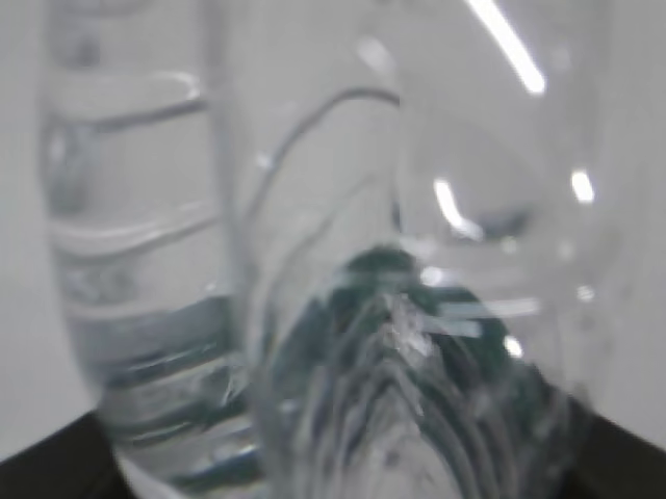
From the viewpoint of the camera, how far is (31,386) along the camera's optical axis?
300 mm

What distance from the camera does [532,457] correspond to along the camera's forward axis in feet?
0.251

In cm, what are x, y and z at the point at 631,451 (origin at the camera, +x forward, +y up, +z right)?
(6.8, -2.9, 3.9)

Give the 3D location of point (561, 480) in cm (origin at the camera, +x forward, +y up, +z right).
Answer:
(6.7, -3.3, 2.9)

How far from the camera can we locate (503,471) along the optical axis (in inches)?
3.49

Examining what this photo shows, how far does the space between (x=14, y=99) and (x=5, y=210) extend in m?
0.061

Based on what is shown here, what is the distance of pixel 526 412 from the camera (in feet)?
0.265

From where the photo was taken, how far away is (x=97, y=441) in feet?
0.234

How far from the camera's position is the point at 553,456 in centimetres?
7.0

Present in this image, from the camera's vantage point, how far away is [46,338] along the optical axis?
31.0 centimetres

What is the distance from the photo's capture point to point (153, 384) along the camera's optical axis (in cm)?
9.0

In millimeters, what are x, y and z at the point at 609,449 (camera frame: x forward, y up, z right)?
(69, -29, 37)

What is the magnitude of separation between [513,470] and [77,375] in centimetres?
32.5

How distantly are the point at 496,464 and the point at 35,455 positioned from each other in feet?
0.240

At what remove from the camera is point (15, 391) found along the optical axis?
28.9cm

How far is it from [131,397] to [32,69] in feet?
0.896
